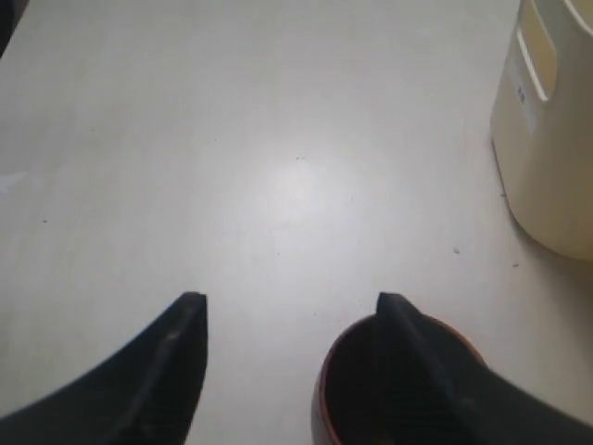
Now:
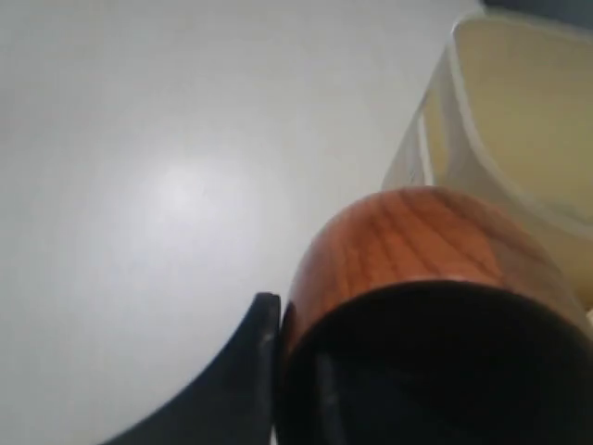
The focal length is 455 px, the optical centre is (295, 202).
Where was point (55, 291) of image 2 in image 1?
[171, 258]
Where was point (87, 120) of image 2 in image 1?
[183, 104]
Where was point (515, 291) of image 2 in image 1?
moved
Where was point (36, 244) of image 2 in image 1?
[151, 218]
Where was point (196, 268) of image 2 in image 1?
[298, 223]
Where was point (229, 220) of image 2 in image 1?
[325, 173]
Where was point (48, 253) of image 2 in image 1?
[162, 225]
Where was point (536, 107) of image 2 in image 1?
out of view
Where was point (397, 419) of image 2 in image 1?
on the gripper
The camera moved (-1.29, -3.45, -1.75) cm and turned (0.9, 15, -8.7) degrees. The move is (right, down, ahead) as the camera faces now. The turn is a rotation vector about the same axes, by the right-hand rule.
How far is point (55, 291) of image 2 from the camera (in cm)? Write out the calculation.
Same point in image 1: (171, 258)
Lens distortion: small
Corrected for the turn = (171, 258) rotated by (-0.9, -15, 8.7) degrees = (21, 241)
Disparity in y = 241 - 291 = -50 px
Pixels from centre = 241 - 202 = 39 px
Depth = (focal length * move down - pixels from centre * move ahead) / disparity = (455 * (-3.45) - 39 * (-1.75)) / (-50) = (-1569.75 - (-68.25)) / (-50) = -1501.5 / (-50) = 30.0 cm
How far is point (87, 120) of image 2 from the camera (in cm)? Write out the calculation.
Same point in image 1: (183, 104)
Lens distortion: small
Corrected for the turn = (183, 104) rotated by (-0.9, -15, 8.7) degrees = (64, 75)
Disparity in y = 75 - 120 = -45 px
Pixels from centre = 75 - 202 = -127 px
Depth = (focal length * move down - pixels from centre * move ahead) / disparity = (455 * (-3.45) - (-127) * (-1.75)) / (-45) = (-1569.75 - 222.25) / (-45) = -1792 / (-45) = 39.8 cm
